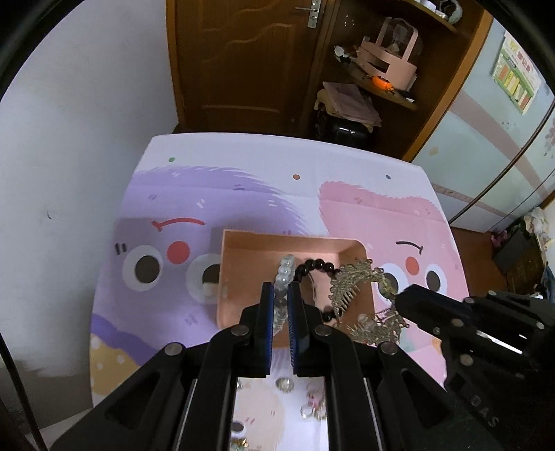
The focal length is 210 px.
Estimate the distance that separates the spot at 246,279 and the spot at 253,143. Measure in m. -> approx 0.264 m
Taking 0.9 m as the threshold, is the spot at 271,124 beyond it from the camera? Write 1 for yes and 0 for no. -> 1
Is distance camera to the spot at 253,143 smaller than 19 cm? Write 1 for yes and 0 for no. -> 0
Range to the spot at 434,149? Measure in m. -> The camera is 0.713 m from the spot at 434,149.
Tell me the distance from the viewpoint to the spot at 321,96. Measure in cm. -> It's about 102.6 cm away.
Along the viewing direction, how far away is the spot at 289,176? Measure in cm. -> Around 35.9 cm.
